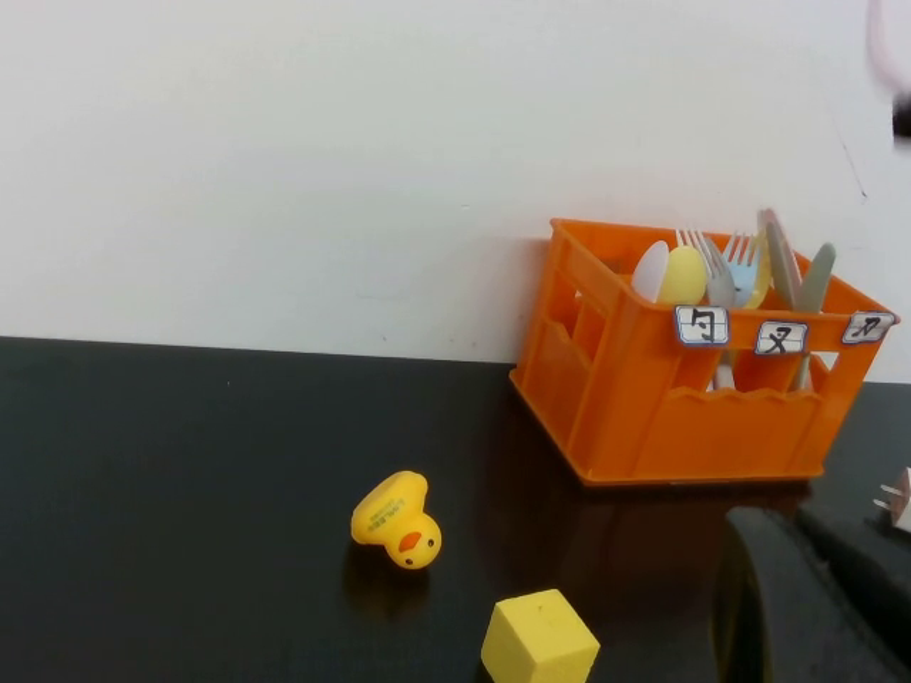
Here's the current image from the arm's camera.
Query: is the yellow toy duck thinner than 6 centimetres across
Answer yes or no.
Result: yes
Query: Estimate the camera's range to the orange cutlery holder. (Unit: cm) No need to be exact. Use a full sentence.
Result: The camera is separated from the orange cutlery holder by 55 centimetres.
Query: Give me the depth of the yellow cube. (Unit: cm) No need to be exact. Use a full sentence.
Result: The yellow cube is at a depth of 39 centimetres.
Query: In three-dimensional space, how far apart are the orange cutlery holder near (671, 413) and the yellow toy duck near (399, 522), in cm? No need to be exact. Use a full sentence.
Result: The vector from the orange cutlery holder to the yellow toy duck has a length of 20 centimetres.
